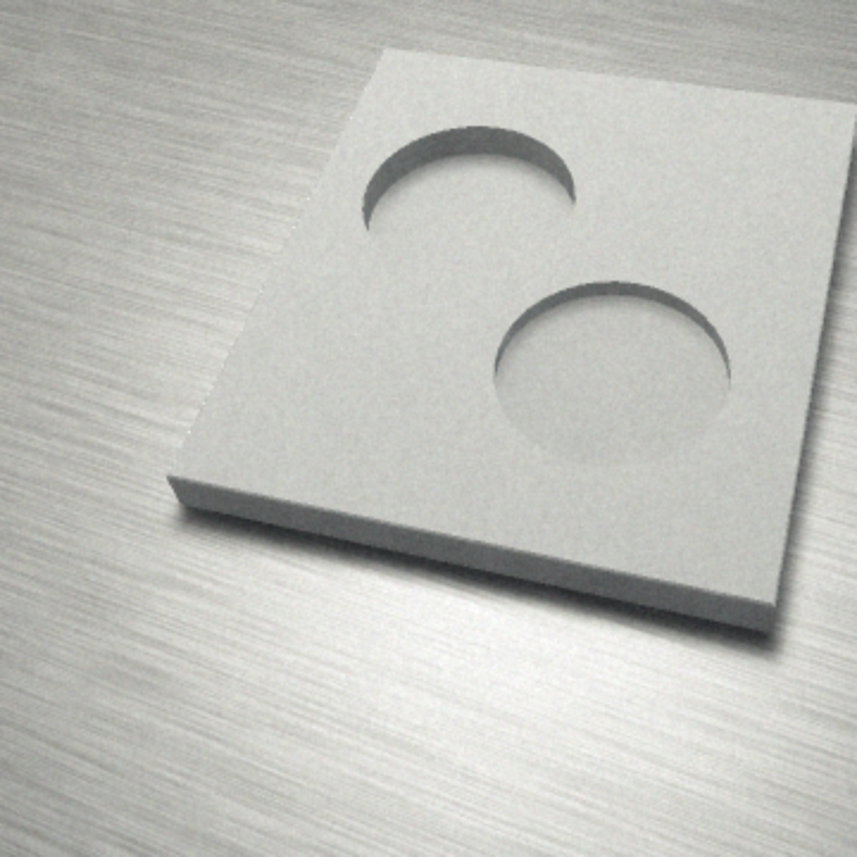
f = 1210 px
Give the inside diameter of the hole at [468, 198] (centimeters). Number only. 5.4
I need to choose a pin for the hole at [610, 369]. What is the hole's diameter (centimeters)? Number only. 5.2
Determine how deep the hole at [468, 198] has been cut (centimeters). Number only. 0.9
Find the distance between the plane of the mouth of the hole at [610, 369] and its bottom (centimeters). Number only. 0.5
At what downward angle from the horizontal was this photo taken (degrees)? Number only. 54
